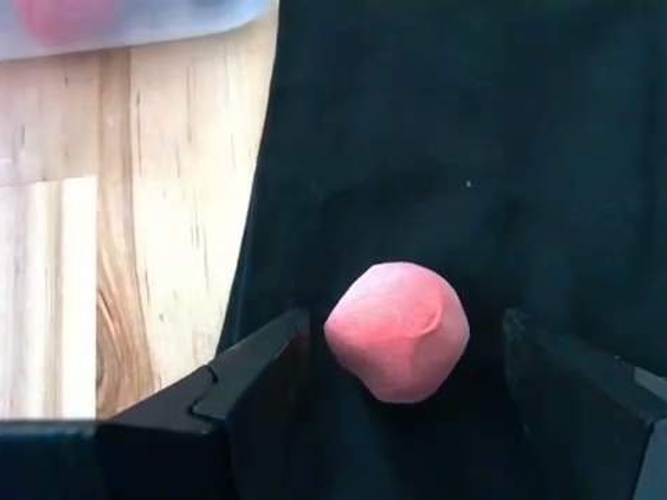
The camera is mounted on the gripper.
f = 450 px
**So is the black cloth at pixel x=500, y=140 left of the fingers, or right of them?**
right

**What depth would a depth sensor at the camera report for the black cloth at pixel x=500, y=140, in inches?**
5.5 in

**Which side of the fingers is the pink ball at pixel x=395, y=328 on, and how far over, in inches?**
left: 0.2 in

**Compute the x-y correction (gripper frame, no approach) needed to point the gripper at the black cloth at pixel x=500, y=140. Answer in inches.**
right: 1.2 in, up: 1.6 in

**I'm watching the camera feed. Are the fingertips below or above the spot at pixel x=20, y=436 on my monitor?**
above

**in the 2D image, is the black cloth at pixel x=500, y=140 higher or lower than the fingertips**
higher

